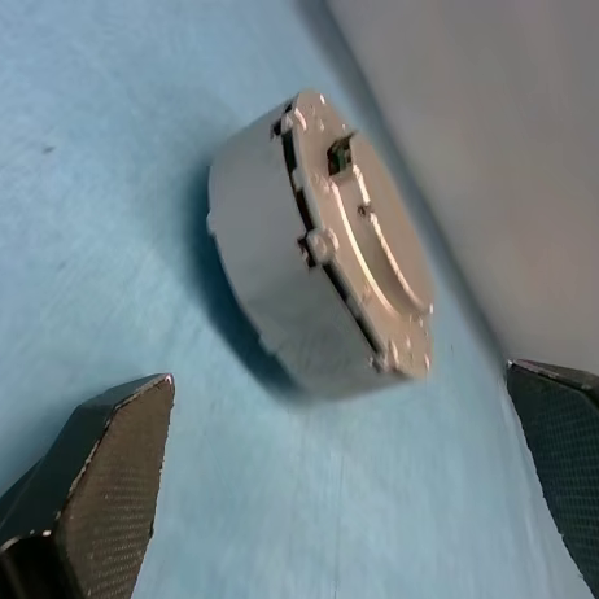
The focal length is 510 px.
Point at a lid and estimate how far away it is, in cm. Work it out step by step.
Position in the image: (383, 259)
Edges: (260, 117), (383, 387)
Size in pixels = √((383 − 260)² + (387 − 117)²) = 297 px
Actual size ≈ 8.6 cm
Distance = focal length × actual size ÷ size in pixels = 510 × 8.6 ÷ 297 = 14.8 cm
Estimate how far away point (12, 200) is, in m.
0.109
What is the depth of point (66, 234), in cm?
11.7
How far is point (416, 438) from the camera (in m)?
0.251
